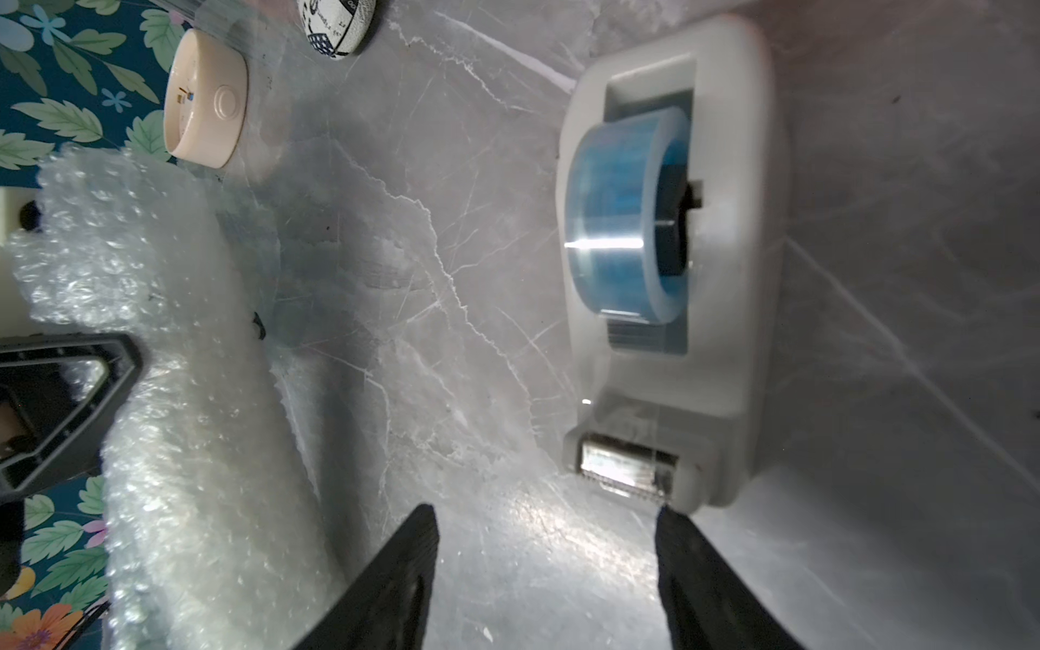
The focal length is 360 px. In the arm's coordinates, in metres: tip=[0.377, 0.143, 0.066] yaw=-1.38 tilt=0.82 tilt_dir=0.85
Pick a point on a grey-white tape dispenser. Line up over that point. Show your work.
Grey-white tape dispenser: at (670, 271)
Where the gripper would land: (614, 478)
Gap right in the picture ≈ 0.036 m
Gap up in the picture ≈ 0.059 m
Picture right, in the arm's axes = (cos(yaw), sin(yaw)) = (cos(-1.38), sin(-1.38)) = (0.190, -0.982)
Picture up, in the arm's axes = (-sin(yaw), cos(yaw)) = (0.982, 0.190)
Move = gap right · picture right + gap up · picture up = 0.036 · (0.190, -0.982) + 0.059 · (0.982, 0.190) = (0.065, -0.024) m
Target = tip + move = (0.377, 0.143) + (0.065, -0.024) = (0.442, 0.119) m
Length of the move = √(0.065² + (-0.024)²) = 0.069 m
Lined up before the move (within 0.02 m)? 0.069 ≥ 0.02, so no
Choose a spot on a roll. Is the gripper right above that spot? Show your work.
Roll: at (186, 422)
Where the gripper would land: (614, 478)
Gap right in the picture ≈ -0.166 m
Gap up in the picture ≈ 0.016 m
Picture right, in the arm's axes = (cos(yaw), sin(yaw)) = (cos(-1.38), sin(-1.38)) = (0.190, -0.982)
Picture up, in the arm's axes = (-sin(yaw), cos(yaw)) = (0.982, 0.190)
Move = gap right · picture right + gap up · picture up = -0.166 · (0.190, -0.982) + 0.016 · (0.982, 0.190) = (-0.016, 0.166) m
Target = tip + move = (0.377, 0.143) + (-0.016, 0.166) = (0.361, 0.309) m
Length of the move = √((-0.016)² + 0.166²) = 0.167 m
Lined up (within 0.02 m)? 0.167 ≥ 0.02, so no
